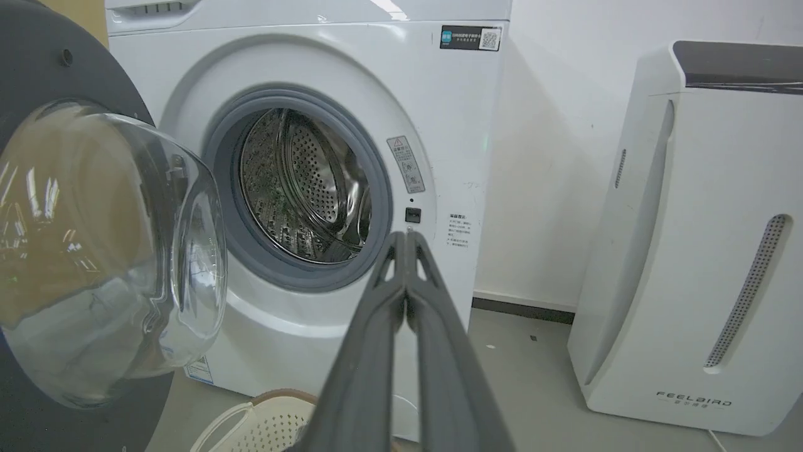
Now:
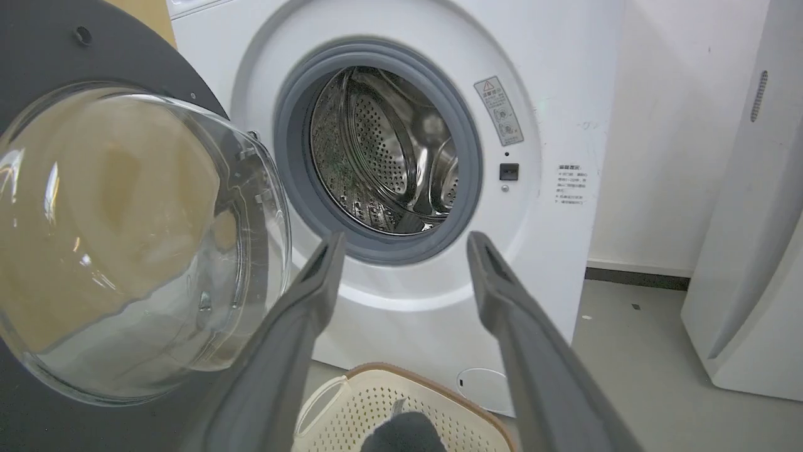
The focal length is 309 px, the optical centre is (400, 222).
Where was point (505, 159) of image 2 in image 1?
[410, 204]
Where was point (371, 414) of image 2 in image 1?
[276, 442]
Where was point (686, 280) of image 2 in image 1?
[573, 315]
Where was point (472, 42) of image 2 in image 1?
[386, 106]
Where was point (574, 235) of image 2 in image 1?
[462, 272]
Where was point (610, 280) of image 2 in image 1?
[514, 313]
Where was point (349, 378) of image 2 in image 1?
[255, 404]
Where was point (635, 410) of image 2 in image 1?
[523, 431]
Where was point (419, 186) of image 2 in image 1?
[349, 216]
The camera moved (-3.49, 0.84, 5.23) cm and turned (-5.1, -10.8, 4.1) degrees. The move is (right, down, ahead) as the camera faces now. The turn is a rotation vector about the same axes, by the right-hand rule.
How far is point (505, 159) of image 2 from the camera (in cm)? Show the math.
Match in image 1: (410, 204)
Lens distortion: small
Without the rotation = (410, 204) rotated by (5.1, 10.8, -4.1) degrees = (467, 173)
Parallax in x = 467 - 505 = -38 px
Pixels from centre = 467 - 400 = 67 px
Depth = (focal length * move right - pixels from centre * move ahead) / parallax = (309 * (-3.49) - 67 * 5.23) / (-38) = (-1078.41 - 350.41) / (-38) = -1428.82 / (-38) = 37.6 cm
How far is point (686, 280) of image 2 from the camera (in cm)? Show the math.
Match in image 1: (573, 315)
Lens distortion: too large to triangulate
Depth by eye ~ 80.1 cm
